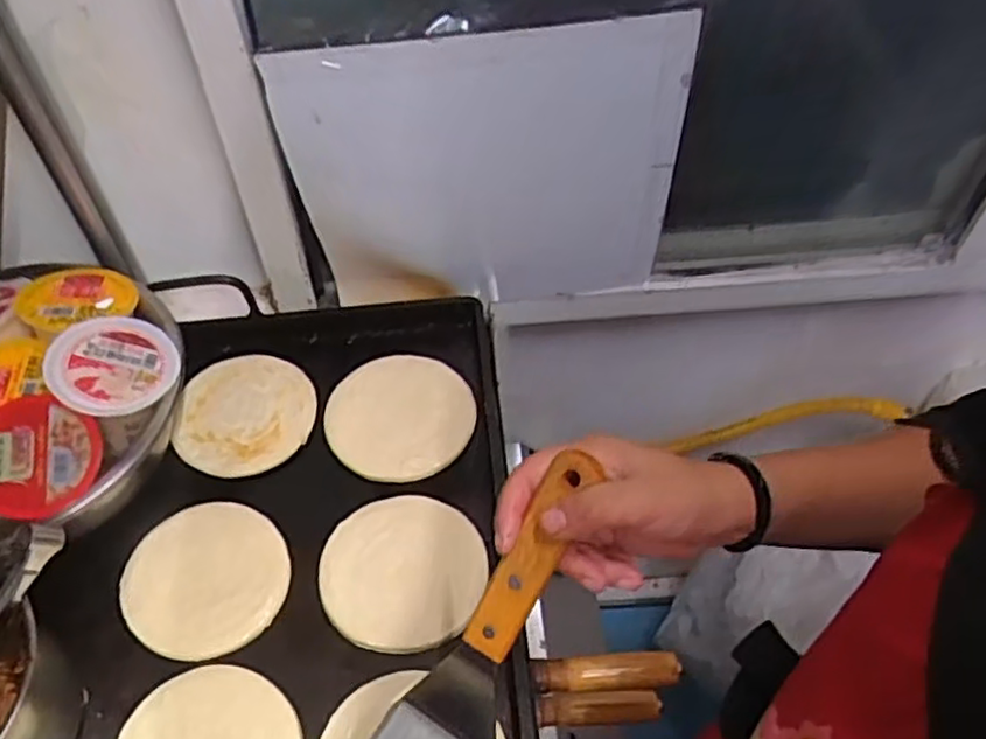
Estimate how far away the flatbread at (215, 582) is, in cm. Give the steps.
Edge pixels: (118, 582), (290, 582)
Actual span ≈ 13.1 cm
Span in pixels = 290 − 118 = 172 px
Focal length ≈ 790 px
Distance from the camera = focal length × actual span / span in pixels = 790 × 13.1 / 172 = 60.2 cm
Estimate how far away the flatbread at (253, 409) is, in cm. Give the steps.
Edge pixels: (177, 419), (316, 419)
Actual span ≈ 11.9 cm
Span in pixels = 316 − 177 = 139 px
Distance from the camera = focal length × actual span / span in pixels = 790 × 11.9 / 139 = 67.6 cm
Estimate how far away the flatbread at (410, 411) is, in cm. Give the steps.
Edge pixels: (322, 419), (476, 419)
Actual span ≈ 13.0 cm
Span in pixels = 476 − 322 = 154 px
Distance from the camera = focal length × actual span / span in pixels = 790 × 13.0 / 154 = 66.7 cm
